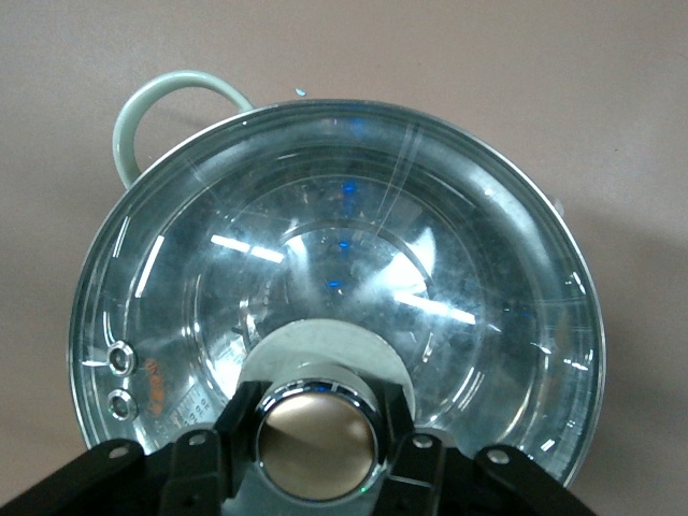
How far into the scene is the point at <266, 235>, counting from the camera? In m, please. Return JSON.
Answer: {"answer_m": 0.189}
Checking: how far is the point at <175, 455> from my camera right now? In m, please. Return JSON.
Answer: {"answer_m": 0.108}
Determine whether the point at <473, 240> or the point at <366, 48> is closer to the camera. Return JSON.
Answer: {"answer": "point at <473, 240>"}
camera to the point at <149, 377> distance pls
In m, please. Return JSON.
Answer: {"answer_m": 0.188}
Camera-to-point at <468, 300> range? In m, please. Return JSON.
Answer: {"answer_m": 0.187}
